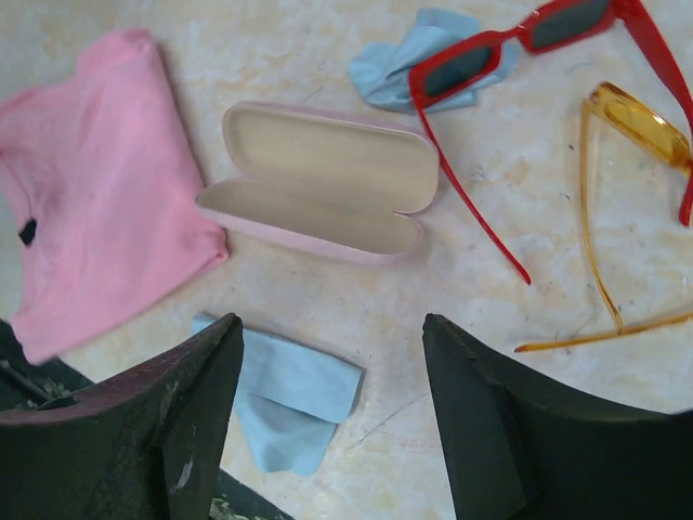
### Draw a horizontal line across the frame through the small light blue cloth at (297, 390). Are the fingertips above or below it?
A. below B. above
B. above

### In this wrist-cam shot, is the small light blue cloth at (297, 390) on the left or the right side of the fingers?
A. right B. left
B. left

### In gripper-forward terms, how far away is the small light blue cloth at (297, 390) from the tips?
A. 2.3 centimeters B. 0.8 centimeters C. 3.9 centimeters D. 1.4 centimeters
C. 3.9 centimeters

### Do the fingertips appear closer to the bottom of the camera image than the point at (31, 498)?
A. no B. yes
A. no

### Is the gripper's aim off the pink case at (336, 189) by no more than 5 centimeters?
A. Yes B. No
B. No

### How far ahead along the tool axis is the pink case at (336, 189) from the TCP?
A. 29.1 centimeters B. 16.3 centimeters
B. 16.3 centimeters

